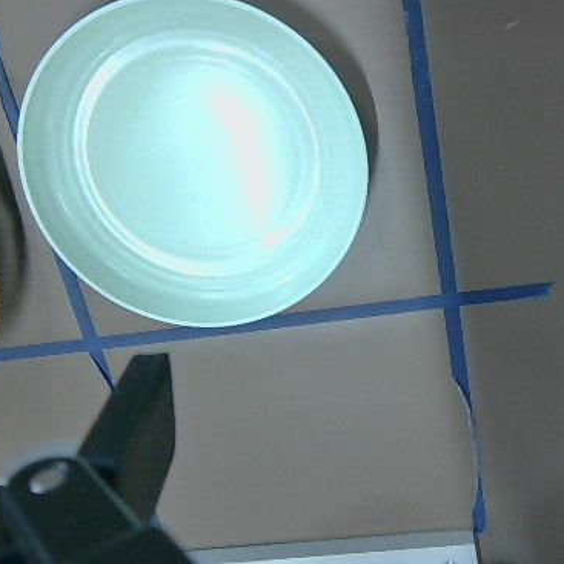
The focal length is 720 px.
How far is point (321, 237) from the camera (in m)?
0.418
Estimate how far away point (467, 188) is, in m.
0.420
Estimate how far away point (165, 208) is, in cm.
42.9
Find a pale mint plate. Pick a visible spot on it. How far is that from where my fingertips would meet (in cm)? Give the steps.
Where the fingertips would meet: at (385, 367), depth: about 15.9 cm
Pale mint plate: at (194, 152), depth: about 41.5 cm
Ahead = object depth - fingertip depth = 41.5 - 15.9 = 25.6 cm
Right of the fingertips: about -9.2 cm
Down from the fingertips: about -6.2 cm
Total distance = sqrt(ahead^2 + right^2 + down^2) = sqrt(25.6^2 + (-9.2)^2 + (-6.2)^2) = 27.9 cm
